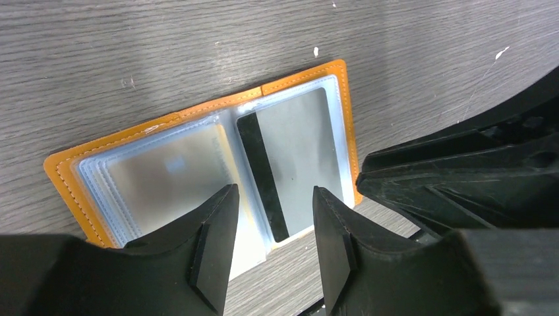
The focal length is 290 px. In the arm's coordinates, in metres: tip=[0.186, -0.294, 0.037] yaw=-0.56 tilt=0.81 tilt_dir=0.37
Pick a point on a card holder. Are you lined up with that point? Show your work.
Card holder: at (264, 139)
Spot straight below the gripper: (254, 182)
Error right in the image: about 0.006 m
Error up in the image: about 0.025 m
Image right, in the arm's axes = (cos(yaw), sin(yaw)) = (cos(-0.56), sin(-0.56)) = (0.847, -0.531)
Image up, in the arm's axes = (-sin(yaw), cos(yaw)) = (0.531, 0.847)
Move = error right * image right + error up * image up = 0.006 * (0.847, -0.531) + 0.025 * (0.531, 0.847) = (0.018, 0.018) m
New position = tip + move = (0.186, -0.294) + (0.018, 0.018) = (0.204, -0.276) m
Length of the move = sqrt(0.018^2 + 0.018^2) = 0.025 m
Lined up (within 0.02 m)? 0.025 >= 0.02, so no
